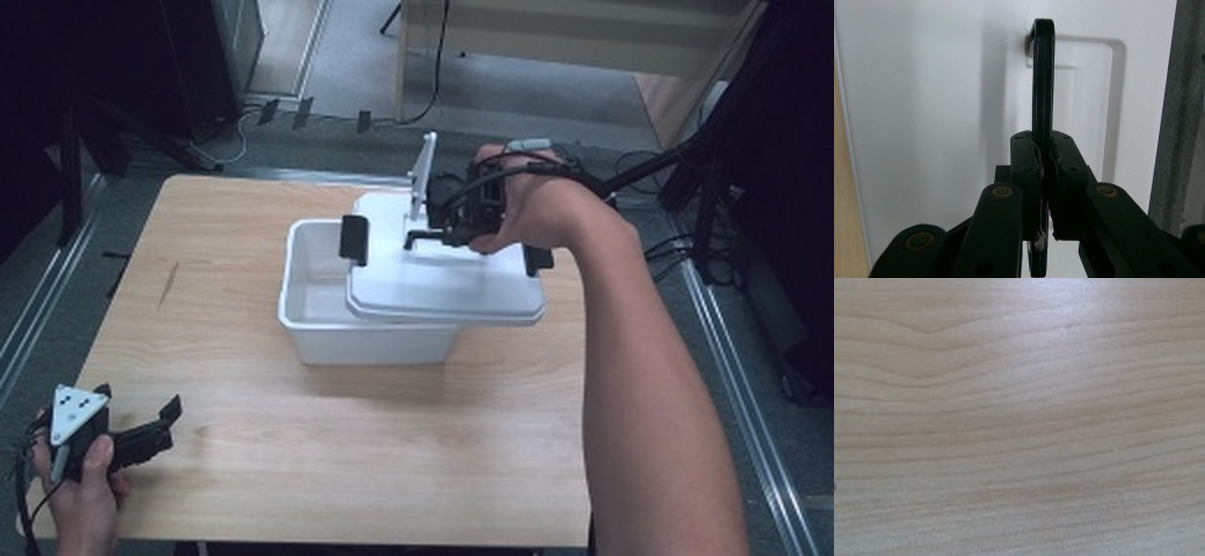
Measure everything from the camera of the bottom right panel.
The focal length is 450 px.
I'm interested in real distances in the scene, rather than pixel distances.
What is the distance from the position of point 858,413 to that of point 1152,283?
0.149m

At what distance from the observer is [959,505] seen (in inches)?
5.14

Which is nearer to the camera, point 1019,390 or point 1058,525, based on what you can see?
point 1058,525

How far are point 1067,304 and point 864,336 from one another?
0.286 feet

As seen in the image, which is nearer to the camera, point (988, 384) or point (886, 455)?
point (886, 455)

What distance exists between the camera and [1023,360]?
0.172 metres

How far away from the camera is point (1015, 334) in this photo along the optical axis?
18.0 centimetres

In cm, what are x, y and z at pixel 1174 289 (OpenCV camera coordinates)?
(7.4, -6.1, 21.4)

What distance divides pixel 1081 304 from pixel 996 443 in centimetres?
8.6

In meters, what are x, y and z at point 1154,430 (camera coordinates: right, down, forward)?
(0.046, 0.005, 0.156)

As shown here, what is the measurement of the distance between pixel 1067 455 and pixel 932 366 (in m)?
0.059

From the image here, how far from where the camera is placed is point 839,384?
0.154 m

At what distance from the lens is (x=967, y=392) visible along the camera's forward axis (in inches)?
6.22

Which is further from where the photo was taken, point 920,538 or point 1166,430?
point 1166,430

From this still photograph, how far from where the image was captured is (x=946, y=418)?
15.0 cm

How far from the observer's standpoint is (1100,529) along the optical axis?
0.429 feet

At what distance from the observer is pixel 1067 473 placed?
14.2 cm

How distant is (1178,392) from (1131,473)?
44 millimetres

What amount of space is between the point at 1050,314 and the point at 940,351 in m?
0.052

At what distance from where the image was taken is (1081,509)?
0.134 m

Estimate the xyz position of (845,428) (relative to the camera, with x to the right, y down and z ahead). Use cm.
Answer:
(-5.6, 0.4, 14.3)
